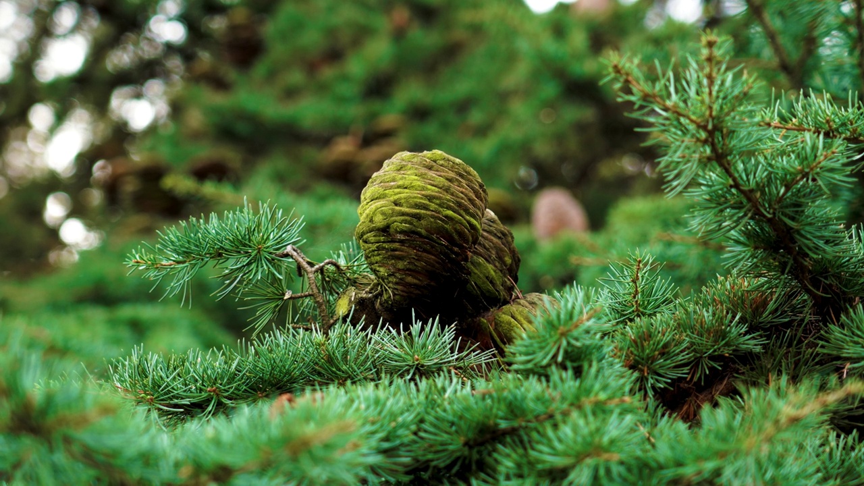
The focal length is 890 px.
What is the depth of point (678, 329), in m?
0.396
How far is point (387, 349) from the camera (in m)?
0.404
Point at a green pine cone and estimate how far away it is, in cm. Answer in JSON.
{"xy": [420, 227], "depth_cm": 41.3}
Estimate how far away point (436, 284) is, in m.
0.424
